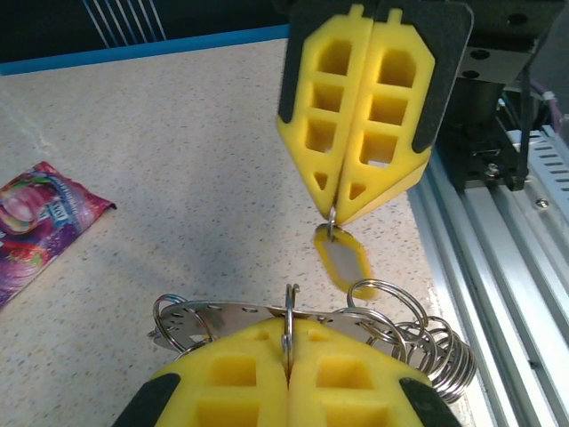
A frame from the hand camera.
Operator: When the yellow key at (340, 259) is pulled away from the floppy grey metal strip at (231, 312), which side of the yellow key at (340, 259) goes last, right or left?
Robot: left
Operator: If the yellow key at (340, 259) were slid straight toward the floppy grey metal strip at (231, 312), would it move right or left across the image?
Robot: left
